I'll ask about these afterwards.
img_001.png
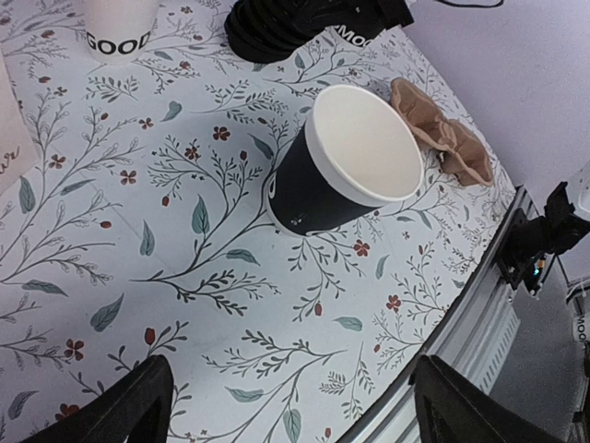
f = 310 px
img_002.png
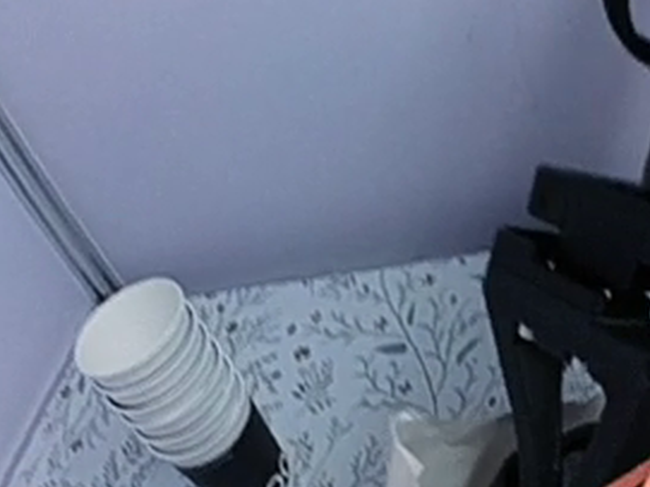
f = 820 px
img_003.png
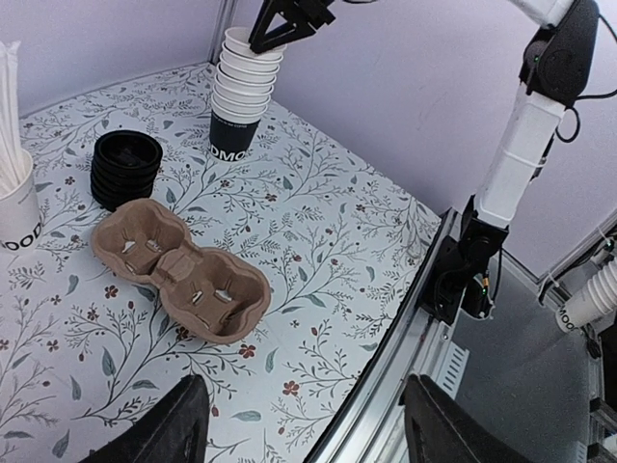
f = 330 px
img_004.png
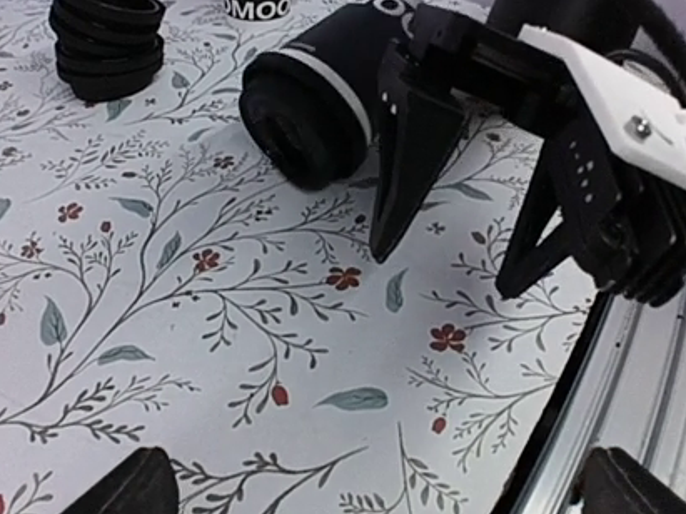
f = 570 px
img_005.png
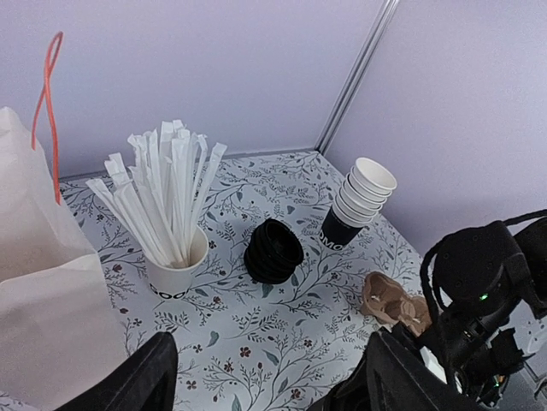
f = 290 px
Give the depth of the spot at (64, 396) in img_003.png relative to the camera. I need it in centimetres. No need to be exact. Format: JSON {"value_cm": 23}
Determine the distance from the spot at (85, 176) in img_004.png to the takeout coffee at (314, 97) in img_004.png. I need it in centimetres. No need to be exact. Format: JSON {"value_cm": 16}
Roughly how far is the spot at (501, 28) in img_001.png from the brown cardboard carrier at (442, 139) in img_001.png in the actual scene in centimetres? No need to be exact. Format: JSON {"value_cm": 38}
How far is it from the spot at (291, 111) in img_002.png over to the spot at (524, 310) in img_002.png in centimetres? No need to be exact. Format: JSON {"value_cm": 60}
